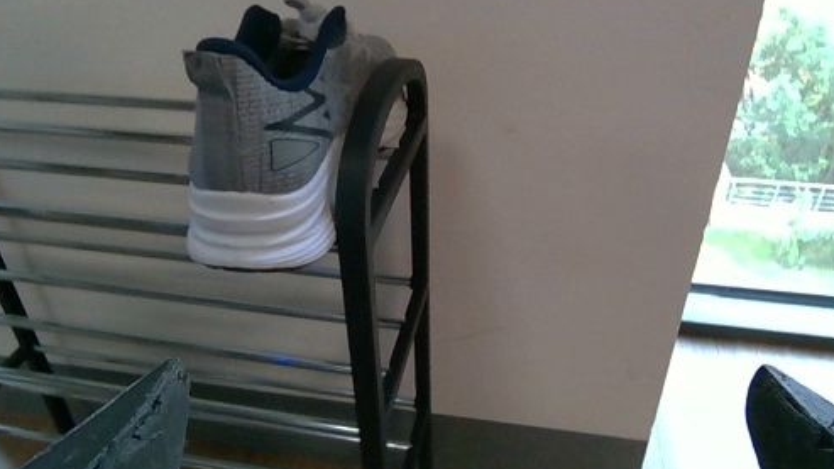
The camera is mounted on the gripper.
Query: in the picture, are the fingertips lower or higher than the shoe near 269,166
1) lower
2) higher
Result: 1
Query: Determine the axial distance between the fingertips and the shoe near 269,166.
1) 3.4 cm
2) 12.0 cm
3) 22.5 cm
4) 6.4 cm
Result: 3
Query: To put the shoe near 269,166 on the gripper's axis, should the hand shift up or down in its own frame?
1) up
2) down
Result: 2
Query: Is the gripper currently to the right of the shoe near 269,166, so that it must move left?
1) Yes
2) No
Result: 1
